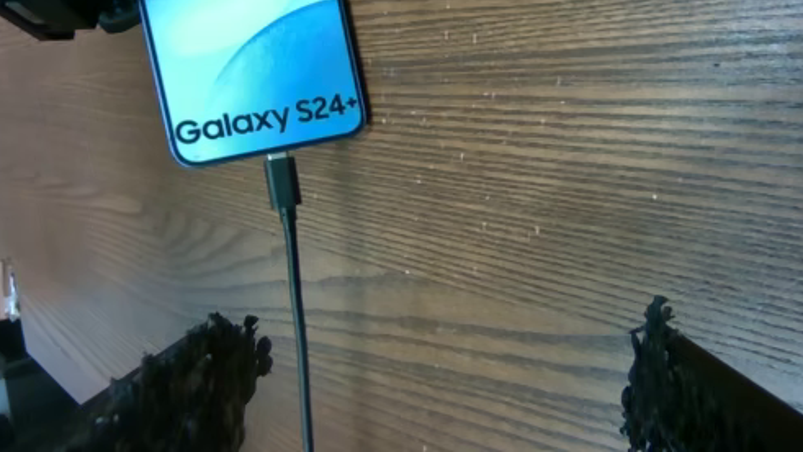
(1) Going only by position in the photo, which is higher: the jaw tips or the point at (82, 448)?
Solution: the jaw tips
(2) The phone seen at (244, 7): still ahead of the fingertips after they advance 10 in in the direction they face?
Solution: no
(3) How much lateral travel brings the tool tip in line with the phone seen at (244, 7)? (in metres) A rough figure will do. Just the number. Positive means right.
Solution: -0.09
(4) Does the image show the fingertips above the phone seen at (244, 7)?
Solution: no
